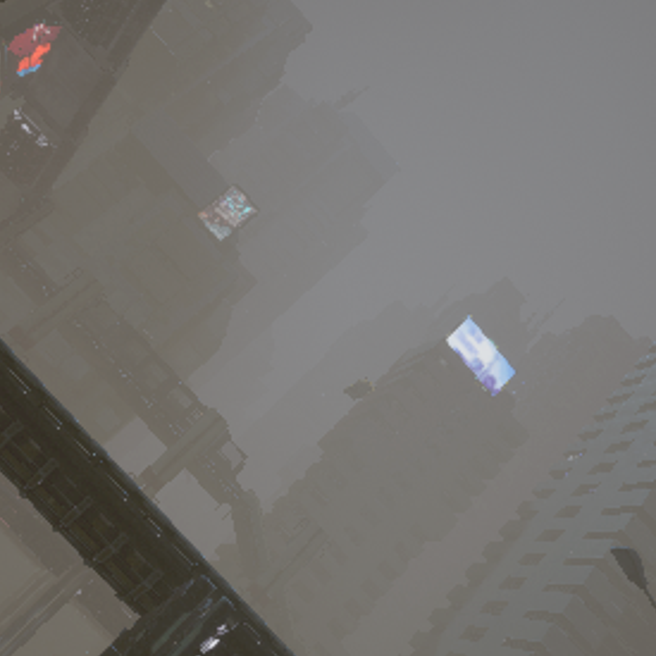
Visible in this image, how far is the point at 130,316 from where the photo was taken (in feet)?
258

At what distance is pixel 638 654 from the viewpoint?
6137 cm

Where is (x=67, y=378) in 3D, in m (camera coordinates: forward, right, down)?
(74.52, -26.43, 5.36)

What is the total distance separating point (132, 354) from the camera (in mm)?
73870

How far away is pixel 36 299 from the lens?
229ft

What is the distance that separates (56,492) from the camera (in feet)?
62.8

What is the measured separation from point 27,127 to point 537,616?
181 ft

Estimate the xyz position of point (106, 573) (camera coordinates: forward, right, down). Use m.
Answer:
(19.49, -6.05, 6.70)

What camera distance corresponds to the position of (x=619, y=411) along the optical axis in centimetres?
8240

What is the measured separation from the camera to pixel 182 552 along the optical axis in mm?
20643

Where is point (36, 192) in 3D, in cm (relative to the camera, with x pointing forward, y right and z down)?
(6207, -2402, -1070)

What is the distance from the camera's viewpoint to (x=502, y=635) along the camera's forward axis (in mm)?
60723

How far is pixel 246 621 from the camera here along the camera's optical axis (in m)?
19.7

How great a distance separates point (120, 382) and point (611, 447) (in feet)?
158
